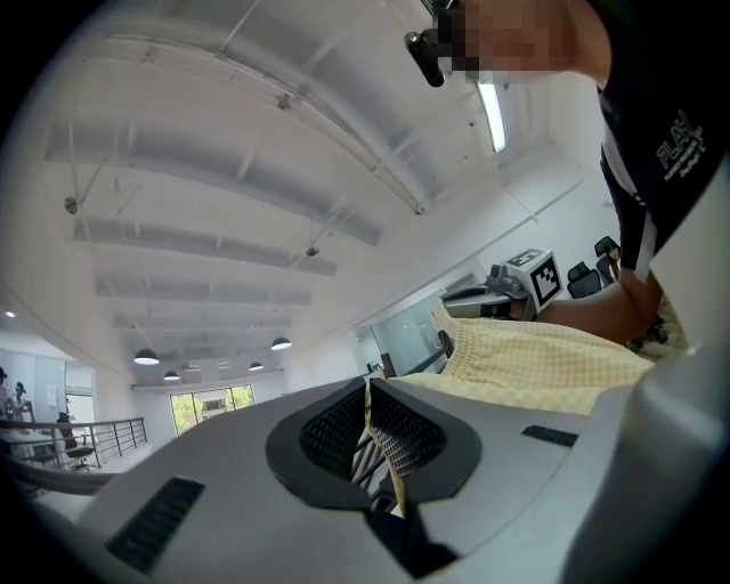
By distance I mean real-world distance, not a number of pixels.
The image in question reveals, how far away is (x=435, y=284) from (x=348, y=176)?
3.442 m

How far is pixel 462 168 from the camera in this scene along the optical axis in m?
2.474

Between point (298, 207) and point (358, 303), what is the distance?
2628 mm

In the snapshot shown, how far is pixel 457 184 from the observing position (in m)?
2.751

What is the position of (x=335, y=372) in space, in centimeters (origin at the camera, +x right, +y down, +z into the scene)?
(-89.8, 247.2, 509.3)

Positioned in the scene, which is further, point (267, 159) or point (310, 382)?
point (310, 382)

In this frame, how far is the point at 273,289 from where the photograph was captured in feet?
14.654

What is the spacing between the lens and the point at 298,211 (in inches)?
98.56

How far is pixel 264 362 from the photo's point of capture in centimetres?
645.2

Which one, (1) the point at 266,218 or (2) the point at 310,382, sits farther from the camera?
(2) the point at 310,382

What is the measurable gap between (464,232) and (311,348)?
5607mm

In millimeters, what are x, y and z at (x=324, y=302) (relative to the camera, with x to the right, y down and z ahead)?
(-1206, 273, 5102)

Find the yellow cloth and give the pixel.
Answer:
[536,366]

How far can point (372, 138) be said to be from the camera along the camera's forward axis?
64.99 inches

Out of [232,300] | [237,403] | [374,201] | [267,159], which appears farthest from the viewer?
[237,403]

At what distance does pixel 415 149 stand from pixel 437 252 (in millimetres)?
1816

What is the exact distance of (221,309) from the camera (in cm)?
401.1

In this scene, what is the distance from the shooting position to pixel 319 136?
1.554 meters
